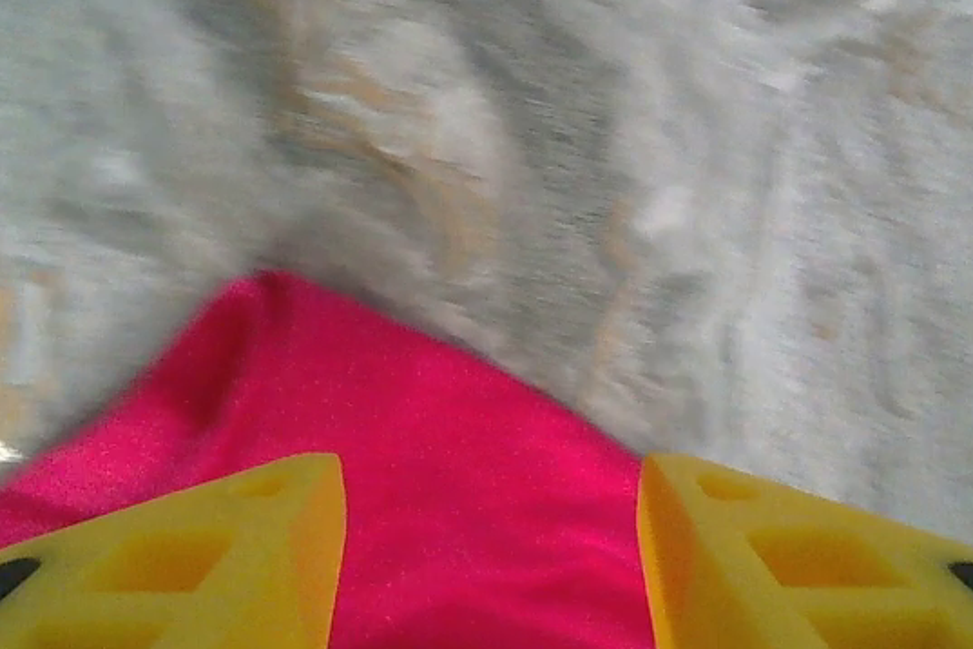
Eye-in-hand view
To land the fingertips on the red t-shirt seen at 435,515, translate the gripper 1.2 cm left, 5.7 cm down and 4.8 cm forward.
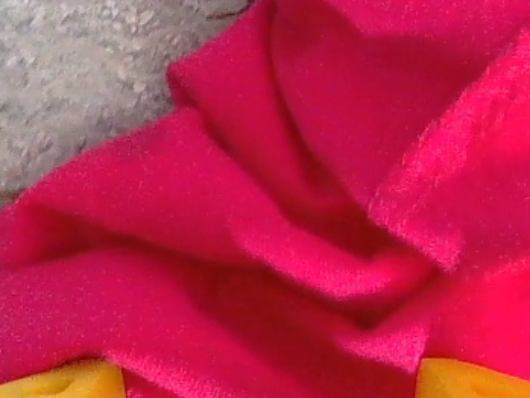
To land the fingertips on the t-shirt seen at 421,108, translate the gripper 2.1 cm right, 4.3 cm up and 1.1 cm forward.
